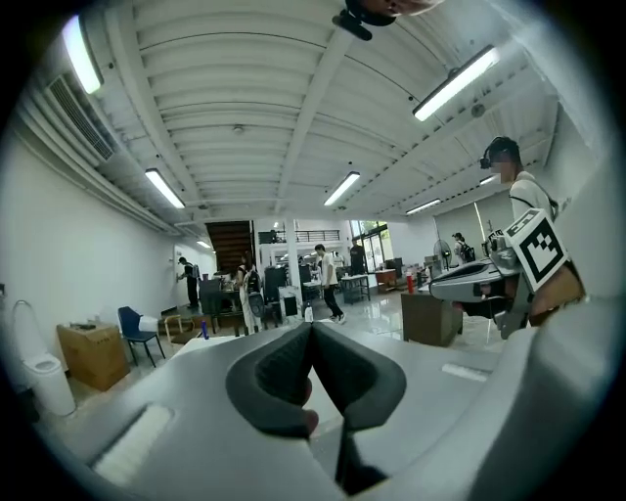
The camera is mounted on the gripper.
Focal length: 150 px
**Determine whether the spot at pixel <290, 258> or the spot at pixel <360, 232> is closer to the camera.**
spot at pixel <290, 258>

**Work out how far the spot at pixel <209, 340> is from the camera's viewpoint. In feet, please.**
3.7

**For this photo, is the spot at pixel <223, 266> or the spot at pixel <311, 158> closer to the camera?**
spot at pixel <311, 158>

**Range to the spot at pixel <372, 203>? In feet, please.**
13.1

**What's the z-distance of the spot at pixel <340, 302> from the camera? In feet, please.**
12.9

